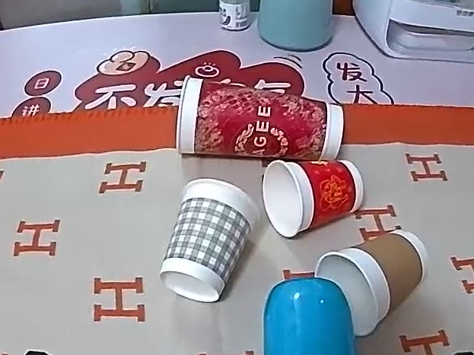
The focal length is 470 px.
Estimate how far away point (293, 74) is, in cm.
63.0
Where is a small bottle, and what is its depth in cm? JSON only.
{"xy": [235, 3], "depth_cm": 66.9}
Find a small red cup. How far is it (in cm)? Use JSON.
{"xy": [313, 195], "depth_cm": 40.8}
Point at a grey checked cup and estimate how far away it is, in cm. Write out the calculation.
Pixel: (207, 241)
Opposite edges: (192, 300), (227, 182)
Apparent size = sqrt((227 - 192)**2 + (300 - 182)**2) = 123 px
Physical size ~ 10.5 cm
Depth = focal length * physical size / apparent size = 470 * 10.5 / 123 = 40.1 cm
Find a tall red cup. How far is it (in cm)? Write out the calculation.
Pixel: (260, 128)
Opposite edges: (177, 115), (342, 130)
Apparent size = sqrt((342 - 177)**2 + (130 - 115)**2) = 166 px
Physical size ~ 16.9 cm
Depth = focal length * physical size / apparent size = 470 * 16.9 / 166 = 47.8 cm
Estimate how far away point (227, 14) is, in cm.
68.3
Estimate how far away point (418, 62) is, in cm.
67.5
